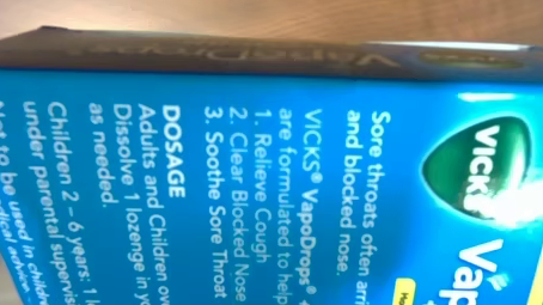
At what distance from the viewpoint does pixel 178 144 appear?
0.147 feet

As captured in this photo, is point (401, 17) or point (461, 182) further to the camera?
point (401, 17)

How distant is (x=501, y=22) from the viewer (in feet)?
0.69

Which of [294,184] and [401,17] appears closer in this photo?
[294,184]

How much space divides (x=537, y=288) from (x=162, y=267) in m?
0.05

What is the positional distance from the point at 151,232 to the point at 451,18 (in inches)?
8.76

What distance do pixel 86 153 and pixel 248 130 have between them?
19 mm

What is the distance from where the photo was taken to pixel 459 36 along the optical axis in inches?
8.58

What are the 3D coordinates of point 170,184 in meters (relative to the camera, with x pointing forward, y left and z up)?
(0.046, 0.012, -0.004)

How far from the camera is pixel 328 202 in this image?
0.05m

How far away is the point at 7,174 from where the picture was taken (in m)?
0.05

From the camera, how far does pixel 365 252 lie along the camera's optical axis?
0.05 m

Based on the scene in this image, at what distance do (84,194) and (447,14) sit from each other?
8.87 inches

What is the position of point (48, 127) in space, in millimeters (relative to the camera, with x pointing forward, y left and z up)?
(45, 25, 3)

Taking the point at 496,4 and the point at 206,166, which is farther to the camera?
the point at 496,4

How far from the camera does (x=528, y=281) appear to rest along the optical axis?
0.158 ft

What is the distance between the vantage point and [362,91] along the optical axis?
0.136 feet

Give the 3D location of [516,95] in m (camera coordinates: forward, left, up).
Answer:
(0.040, -0.027, 0.006)

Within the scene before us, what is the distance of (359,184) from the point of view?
1.76 inches

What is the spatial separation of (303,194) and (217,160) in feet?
0.04
